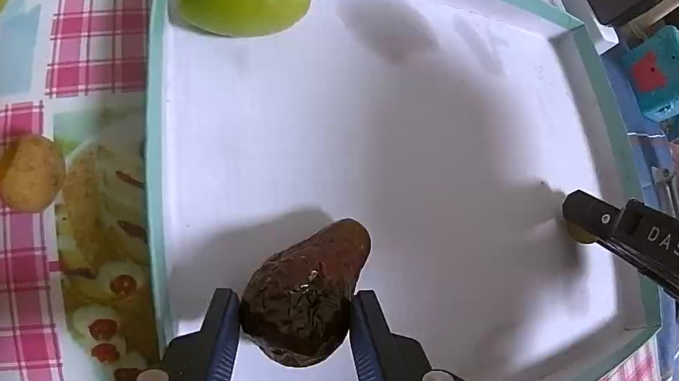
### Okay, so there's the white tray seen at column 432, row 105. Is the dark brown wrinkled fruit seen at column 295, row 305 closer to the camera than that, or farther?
closer

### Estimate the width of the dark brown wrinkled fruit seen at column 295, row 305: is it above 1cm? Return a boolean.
true

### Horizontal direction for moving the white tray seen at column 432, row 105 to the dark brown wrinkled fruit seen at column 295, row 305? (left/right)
left

